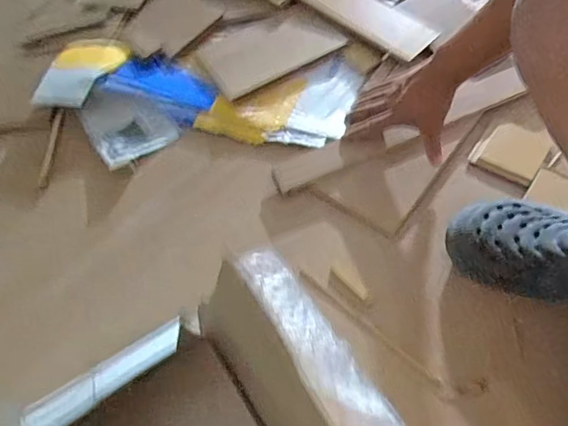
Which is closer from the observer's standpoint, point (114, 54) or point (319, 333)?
point (319, 333)

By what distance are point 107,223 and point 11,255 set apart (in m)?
0.182

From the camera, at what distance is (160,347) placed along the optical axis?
0.452 metres

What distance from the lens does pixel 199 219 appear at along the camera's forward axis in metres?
0.674

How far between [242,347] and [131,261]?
0.290 metres

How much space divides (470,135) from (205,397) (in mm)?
535

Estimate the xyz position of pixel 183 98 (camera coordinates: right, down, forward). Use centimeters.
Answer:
(-17.8, -20.3, 78.7)

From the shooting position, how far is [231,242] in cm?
66.3

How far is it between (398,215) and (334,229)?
0.099 metres

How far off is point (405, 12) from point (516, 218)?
1.550 ft

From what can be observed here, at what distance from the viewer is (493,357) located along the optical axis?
547 mm

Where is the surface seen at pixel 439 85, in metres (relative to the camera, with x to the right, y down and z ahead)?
(0.221, -0.180, 0.629)

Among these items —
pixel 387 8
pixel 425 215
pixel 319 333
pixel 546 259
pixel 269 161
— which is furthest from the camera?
pixel 387 8

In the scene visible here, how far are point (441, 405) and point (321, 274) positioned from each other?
0.717ft

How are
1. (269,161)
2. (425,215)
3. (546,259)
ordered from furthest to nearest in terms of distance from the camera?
(269,161)
(425,215)
(546,259)

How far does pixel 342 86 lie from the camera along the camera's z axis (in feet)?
2.534

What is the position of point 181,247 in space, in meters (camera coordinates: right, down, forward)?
(-0.158, 0.053, 0.682)

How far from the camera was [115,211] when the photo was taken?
28.20 inches

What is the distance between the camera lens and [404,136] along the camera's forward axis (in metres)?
0.678

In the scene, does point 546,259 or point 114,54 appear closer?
point 546,259

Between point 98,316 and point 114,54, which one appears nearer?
point 98,316

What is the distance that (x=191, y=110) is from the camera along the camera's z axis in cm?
78.0

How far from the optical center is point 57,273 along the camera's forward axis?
717mm
